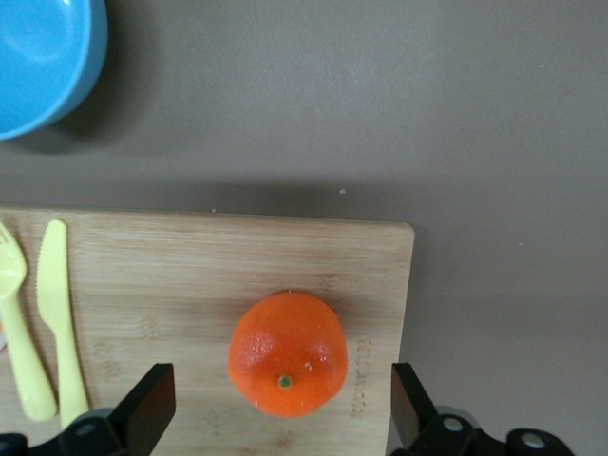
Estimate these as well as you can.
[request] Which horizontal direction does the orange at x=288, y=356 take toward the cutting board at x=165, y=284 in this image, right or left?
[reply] left
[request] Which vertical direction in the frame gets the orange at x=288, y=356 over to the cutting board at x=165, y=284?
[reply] up
